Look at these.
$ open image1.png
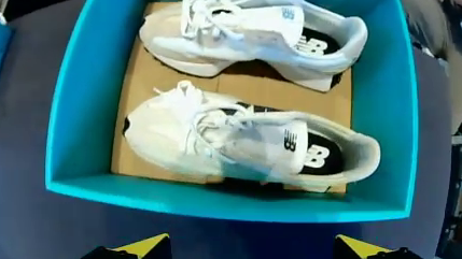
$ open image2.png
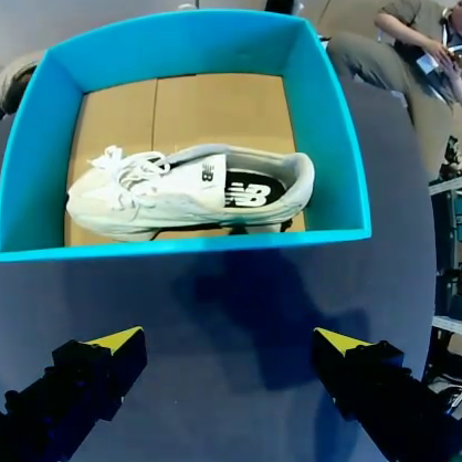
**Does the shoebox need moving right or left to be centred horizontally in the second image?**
right

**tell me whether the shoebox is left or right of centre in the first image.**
right

